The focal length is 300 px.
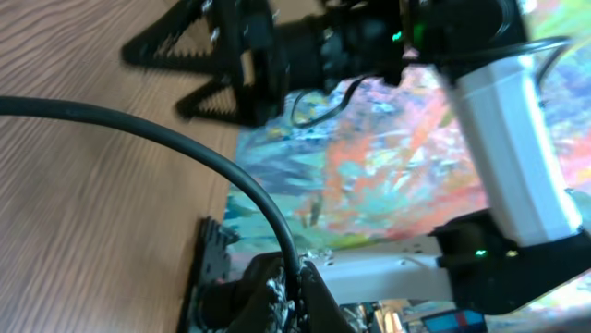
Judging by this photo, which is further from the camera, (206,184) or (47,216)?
(206,184)

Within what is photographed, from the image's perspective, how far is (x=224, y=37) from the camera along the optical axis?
0.186 m

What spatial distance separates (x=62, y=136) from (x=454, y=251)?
1.536 ft

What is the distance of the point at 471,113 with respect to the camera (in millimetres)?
246

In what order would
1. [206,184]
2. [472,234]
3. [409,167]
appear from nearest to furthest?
[472,234], [206,184], [409,167]

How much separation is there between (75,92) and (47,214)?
0.167 meters

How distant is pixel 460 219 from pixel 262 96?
270mm

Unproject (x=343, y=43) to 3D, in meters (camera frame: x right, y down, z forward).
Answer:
(0.037, -0.097, 0.234)

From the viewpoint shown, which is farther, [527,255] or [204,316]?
[204,316]

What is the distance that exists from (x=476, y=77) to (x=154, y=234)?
1.432ft

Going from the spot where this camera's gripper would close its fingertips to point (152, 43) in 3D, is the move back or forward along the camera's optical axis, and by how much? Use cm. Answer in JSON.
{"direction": "forward", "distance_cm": 10.0}

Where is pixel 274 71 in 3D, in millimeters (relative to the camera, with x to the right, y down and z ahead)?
(-16, -70, 221)

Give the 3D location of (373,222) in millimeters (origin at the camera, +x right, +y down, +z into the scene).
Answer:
(345, 248, 1345)

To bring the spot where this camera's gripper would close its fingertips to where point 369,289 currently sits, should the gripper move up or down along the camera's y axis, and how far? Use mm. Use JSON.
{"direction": "down", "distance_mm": 102}

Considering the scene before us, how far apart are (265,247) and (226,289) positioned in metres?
1.079

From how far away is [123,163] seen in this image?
1.394 feet

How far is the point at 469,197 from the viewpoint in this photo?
120.5 centimetres

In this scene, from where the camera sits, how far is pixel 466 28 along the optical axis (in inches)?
8.35

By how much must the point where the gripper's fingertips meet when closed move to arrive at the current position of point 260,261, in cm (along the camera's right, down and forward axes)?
(-4.8, 9.5, 31.5)

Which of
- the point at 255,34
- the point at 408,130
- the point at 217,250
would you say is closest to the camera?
the point at 255,34

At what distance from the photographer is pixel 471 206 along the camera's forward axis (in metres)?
1.254

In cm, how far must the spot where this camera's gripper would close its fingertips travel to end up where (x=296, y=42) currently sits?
18.6

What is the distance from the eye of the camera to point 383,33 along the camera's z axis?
236 mm

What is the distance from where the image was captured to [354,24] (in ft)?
0.763

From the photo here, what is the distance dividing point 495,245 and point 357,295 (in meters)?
0.150

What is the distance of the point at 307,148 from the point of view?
100.6cm
